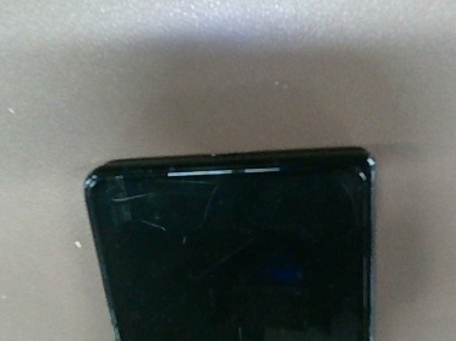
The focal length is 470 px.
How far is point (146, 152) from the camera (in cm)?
12.1
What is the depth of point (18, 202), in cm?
12.5
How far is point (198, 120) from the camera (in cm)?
11.9
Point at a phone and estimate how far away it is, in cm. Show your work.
Pixel: (234, 256)
Edges: (115, 331), (371, 331)
Apparent size = 371 − 115 = 256 px
Actual size ≈ 6.9 cm
Depth = focal length × actual size ÷ apparent size = 470 × 6.9 ÷ 256 = 12.7 cm
